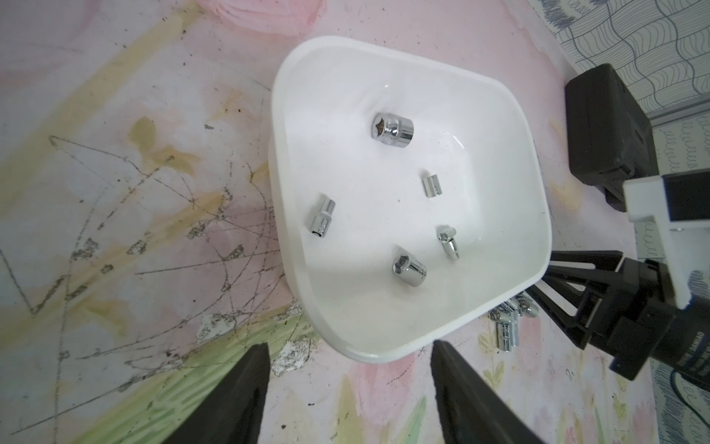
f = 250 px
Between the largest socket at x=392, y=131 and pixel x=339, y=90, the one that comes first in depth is pixel x=339, y=90.
